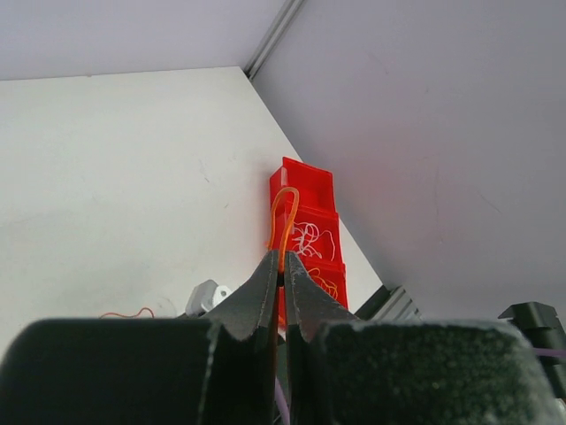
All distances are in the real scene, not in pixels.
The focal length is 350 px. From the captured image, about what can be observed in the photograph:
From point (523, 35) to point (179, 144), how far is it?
2.173ft

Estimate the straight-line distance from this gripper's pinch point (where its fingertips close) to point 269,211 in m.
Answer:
0.638

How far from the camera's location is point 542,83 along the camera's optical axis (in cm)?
58.7

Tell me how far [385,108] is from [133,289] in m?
0.636

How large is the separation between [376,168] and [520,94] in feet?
1.066

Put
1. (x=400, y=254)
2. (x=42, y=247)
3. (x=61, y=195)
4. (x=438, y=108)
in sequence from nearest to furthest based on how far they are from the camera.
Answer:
(x=42, y=247) < (x=61, y=195) < (x=438, y=108) < (x=400, y=254)

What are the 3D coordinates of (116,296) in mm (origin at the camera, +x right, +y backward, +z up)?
(-263, -535, -121)

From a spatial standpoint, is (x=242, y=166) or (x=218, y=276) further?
(x=242, y=166)

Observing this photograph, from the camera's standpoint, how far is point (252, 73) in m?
0.983

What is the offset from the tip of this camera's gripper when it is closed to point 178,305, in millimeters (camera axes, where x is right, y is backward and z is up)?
(-179, -432, -130)

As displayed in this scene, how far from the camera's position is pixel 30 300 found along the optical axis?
0.473 metres

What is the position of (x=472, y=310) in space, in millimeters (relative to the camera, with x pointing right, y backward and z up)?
(441, -811, -217)

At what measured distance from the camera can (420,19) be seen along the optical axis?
676mm

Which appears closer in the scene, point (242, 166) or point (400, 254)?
point (242, 166)

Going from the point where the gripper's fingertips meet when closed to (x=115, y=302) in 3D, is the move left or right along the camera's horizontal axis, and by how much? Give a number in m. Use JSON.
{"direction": "left", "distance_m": 0.260}

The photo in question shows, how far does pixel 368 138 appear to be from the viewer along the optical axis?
2.746 feet

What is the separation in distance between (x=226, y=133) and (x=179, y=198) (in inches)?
9.00

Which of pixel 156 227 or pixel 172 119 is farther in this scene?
pixel 172 119

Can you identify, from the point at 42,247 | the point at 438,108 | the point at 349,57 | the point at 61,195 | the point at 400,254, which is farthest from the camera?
the point at 400,254

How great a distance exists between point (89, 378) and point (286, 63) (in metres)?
0.985

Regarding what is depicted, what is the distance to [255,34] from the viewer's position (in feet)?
2.866

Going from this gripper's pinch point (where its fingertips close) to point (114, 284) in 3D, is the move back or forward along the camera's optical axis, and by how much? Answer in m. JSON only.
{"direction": "forward", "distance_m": 0.391}

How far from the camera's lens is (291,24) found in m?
0.867

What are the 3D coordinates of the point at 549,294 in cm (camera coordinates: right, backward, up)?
(53.3, -69.2, -15.4)

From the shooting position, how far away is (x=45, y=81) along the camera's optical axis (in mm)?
627

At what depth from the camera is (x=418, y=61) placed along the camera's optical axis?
2.310 feet

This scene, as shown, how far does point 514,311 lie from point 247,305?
0.397m
